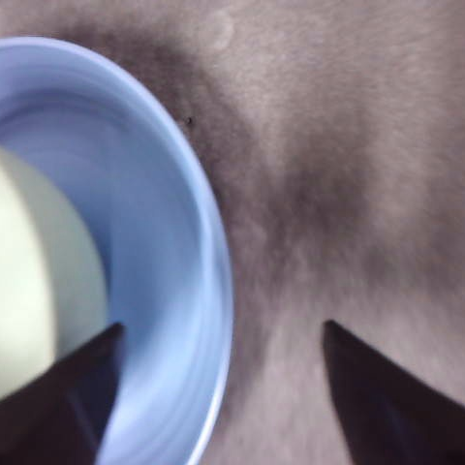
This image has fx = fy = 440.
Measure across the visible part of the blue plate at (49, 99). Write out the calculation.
Actual size: about 16.9 cm
Edges: (0, 41), (211, 427)
Size in pixels = sqrt((211 - 0)^2 + (427 - 41)^2) = 440 px
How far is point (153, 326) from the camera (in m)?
0.176
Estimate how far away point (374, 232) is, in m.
0.147
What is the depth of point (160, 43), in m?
0.179
